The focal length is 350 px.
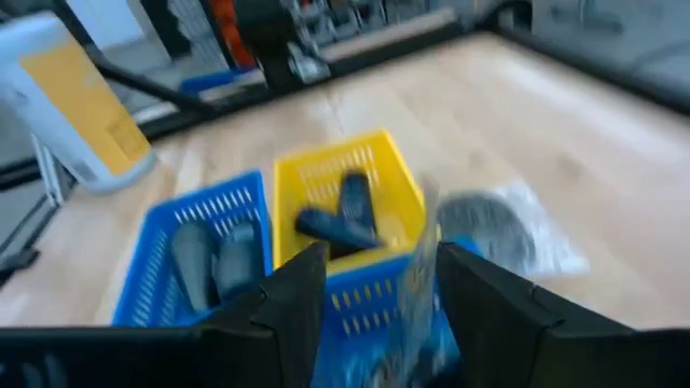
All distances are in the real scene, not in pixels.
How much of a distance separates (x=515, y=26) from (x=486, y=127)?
326mm

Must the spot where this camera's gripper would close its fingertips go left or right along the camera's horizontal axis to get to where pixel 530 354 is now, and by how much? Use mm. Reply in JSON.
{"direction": "right", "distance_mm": 22}

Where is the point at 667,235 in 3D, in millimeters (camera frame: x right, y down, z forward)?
(226, 27, 243)

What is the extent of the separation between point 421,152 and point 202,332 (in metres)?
0.37

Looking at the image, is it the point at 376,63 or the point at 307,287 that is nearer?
the point at 307,287

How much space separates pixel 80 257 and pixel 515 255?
1.480ft

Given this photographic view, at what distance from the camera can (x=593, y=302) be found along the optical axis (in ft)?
0.73

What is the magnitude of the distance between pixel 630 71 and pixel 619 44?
7.763 feet

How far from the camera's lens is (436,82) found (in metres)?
0.51

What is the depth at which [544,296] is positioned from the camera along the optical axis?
0.07 metres

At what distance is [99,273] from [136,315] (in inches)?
6.35

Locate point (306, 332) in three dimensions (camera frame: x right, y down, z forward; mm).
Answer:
(-9, 30, 78)

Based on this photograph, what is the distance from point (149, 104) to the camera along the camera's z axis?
0.66m

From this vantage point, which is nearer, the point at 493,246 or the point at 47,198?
the point at 493,246

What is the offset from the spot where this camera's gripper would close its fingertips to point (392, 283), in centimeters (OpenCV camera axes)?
(1.9, 3.7, 11.2)

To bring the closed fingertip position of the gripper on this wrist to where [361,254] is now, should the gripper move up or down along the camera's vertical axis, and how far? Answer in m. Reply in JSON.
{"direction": "down", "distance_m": 0.024}

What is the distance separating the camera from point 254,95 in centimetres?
59.1

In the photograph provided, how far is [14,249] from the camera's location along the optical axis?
1.422 ft

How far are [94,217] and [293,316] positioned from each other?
0.51 m

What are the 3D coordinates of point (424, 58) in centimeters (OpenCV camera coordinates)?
(13.0, -23.2, 58.6)

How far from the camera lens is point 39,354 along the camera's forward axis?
0.04 metres

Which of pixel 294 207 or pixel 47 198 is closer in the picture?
pixel 294 207

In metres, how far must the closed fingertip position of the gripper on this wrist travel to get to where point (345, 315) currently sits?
0.13

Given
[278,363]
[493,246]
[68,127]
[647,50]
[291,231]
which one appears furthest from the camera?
[647,50]

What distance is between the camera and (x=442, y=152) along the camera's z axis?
0.38 m

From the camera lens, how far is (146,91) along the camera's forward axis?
542 mm

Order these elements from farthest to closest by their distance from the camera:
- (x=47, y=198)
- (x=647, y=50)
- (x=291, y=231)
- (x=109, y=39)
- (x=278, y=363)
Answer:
(x=109, y=39), (x=647, y=50), (x=47, y=198), (x=291, y=231), (x=278, y=363)
